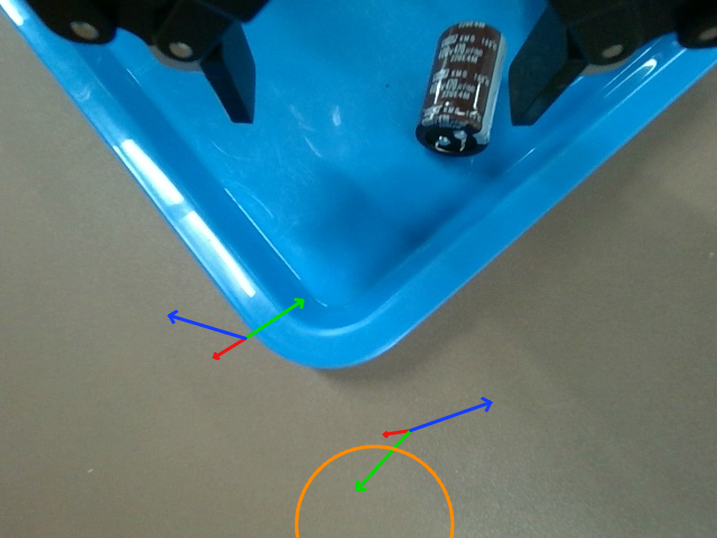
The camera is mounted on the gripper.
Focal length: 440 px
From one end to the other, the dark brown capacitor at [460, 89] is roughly 0.05 m.
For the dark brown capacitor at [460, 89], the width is 0.03 m.
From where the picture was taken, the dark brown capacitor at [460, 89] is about 0.17 m away.
